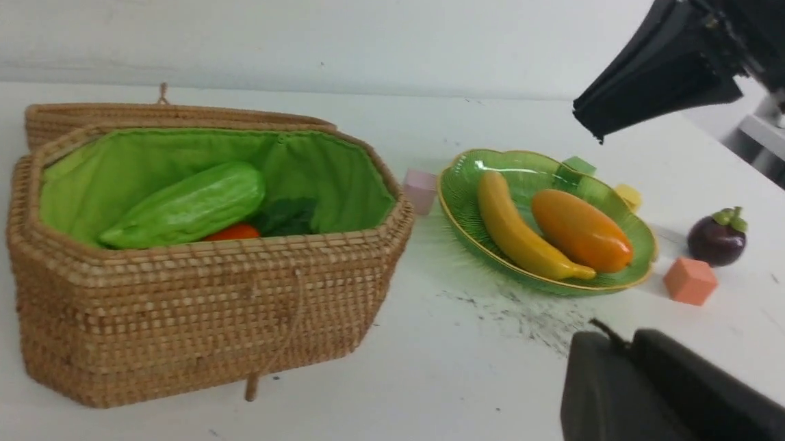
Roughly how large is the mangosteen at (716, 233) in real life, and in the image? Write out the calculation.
True span ≈ 5.9 cm
Edges: (710, 215), (727, 264)
Span in pixels = √((727 - 710)² + (264 - 215)²) = 52 px
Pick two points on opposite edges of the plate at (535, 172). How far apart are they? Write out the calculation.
True span ≈ 24.1 cm
Edges: (439, 175), (649, 273)
Span in pixels = √((649 - 439)² + (273 - 175)²) = 232 px
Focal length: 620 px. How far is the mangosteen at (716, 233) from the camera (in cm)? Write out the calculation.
Distance = focal length × true span / span in pixels = 620 × 5.9 / 52 = 70.3 cm
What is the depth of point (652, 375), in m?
0.098
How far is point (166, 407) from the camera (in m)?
0.424
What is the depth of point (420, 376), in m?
0.507
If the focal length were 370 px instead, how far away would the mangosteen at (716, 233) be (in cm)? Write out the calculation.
Distance = focal length × true span / span in pixels = 370 × 5.9 / 52 = 42.0 cm
